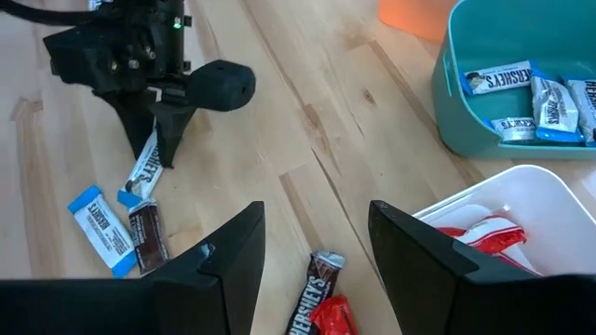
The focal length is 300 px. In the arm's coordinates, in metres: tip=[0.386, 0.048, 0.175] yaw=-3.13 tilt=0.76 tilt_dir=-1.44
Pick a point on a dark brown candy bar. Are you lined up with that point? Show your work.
Dark brown candy bar: pixel (152, 256)
Where the gripper would land if it went straight down: (330, 260)
Offset right in the picture ≈ -0.162 m
Offset up in the picture ≈ 0.003 m
Picture right, in the arm's axes = (cos(yaw), sin(yaw)) = (cos(-3.13), sin(-3.13)) = (-1.000, -0.012)
Picture up, in the arm's axes = (-sin(yaw), cos(yaw)) = (0.012, -1.000)
Move = offset right * picture right + offset up * picture up = -0.162 * (-1.000, -0.012) + 0.003 * (0.012, -1.000) = (0.162, -0.001) m
Goal = tip + move = (0.386, 0.048) + (0.162, -0.001) = (0.548, 0.047) m
Distance to move = sqrt(0.162^2 + (-0.001)^2) = 0.162 m
Lined up (within 0.02 m)? 0.162 >= 0.02, so no
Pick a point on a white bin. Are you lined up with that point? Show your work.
White bin: pixel (526, 190)
Where the gripper would land if it went straight down: (330, 260)
Offset right in the picture ≈ 0.153 m
Offset up in the picture ≈ 0.047 m
Picture right, in the arm's axes = (cos(yaw), sin(yaw)) = (cos(-3.13), sin(-3.13)) = (-1.000, -0.012)
Picture up, in the arm's axes = (-sin(yaw), cos(yaw)) = (0.012, -1.000)
Move = offset right * picture right + offset up * picture up = 0.153 * (-1.000, -0.012) + 0.047 * (0.012, -1.000) = (-0.152, -0.049) m
Goal = tip + move = (0.386, 0.048) + (-0.152, -0.049) = (0.234, -0.001) m
Distance to move = sqrt((-0.152)^2 + (-0.049)^2) = 0.160 m
Lined up (within 0.02 m)? 0.160 >= 0.02, so no
